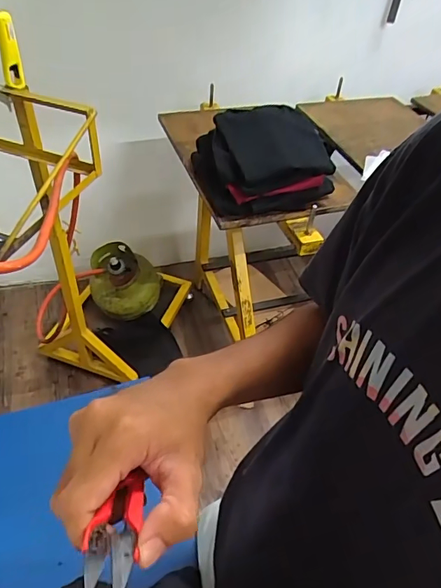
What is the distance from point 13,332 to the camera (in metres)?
1.815

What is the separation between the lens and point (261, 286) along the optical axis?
205.5 cm

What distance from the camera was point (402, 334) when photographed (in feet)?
0.860

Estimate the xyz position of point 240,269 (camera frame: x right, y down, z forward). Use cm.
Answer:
(6.6, -8.2, 149.8)

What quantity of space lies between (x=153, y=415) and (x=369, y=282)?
0.164 metres

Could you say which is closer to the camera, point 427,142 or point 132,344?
point 427,142

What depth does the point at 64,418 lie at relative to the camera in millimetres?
790

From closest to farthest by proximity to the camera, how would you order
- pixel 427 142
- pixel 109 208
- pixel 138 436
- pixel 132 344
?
pixel 138 436 < pixel 427 142 < pixel 132 344 < pixel 109 208

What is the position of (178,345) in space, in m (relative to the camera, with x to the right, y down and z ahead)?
(-0.166, 0.204, 1.802)

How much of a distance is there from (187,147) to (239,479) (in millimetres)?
1025

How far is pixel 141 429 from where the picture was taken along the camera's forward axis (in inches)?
9.70

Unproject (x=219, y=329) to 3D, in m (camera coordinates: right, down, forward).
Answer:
(-0.005, 0.155, 1.988)

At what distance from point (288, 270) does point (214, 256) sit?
14.59 inches

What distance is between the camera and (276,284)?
6.970 feet

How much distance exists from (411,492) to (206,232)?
5.526 feet

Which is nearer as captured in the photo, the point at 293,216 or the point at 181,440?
the point at 181,440

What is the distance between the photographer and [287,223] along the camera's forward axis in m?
1.137

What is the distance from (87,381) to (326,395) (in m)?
1.464

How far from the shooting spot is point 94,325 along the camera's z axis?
181.5 cm

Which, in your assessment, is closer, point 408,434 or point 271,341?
point 408,434

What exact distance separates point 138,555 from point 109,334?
60.51 inches

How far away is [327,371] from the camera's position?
329 millimetres

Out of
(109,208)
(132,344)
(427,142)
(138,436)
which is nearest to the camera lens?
(138,436)
